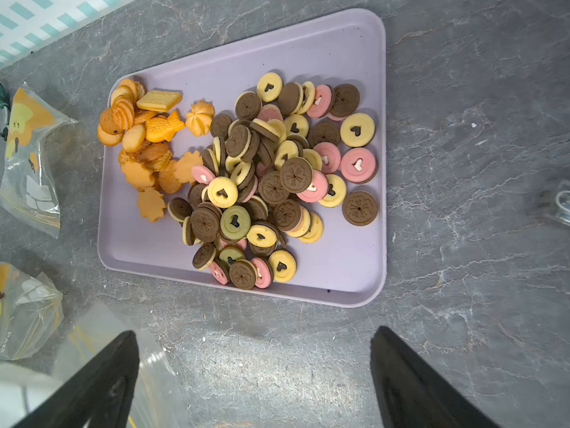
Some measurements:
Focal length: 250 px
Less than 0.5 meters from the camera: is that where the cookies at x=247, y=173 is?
Yes.
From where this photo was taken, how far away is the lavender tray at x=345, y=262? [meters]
About 0.259 meters.
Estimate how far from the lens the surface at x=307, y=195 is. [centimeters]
About 25.1 centimeters.
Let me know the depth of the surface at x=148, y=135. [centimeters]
About 31.6 centimeters.
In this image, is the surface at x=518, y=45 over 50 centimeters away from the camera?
No.
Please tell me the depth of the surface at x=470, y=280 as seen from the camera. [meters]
About 0.234 meters.
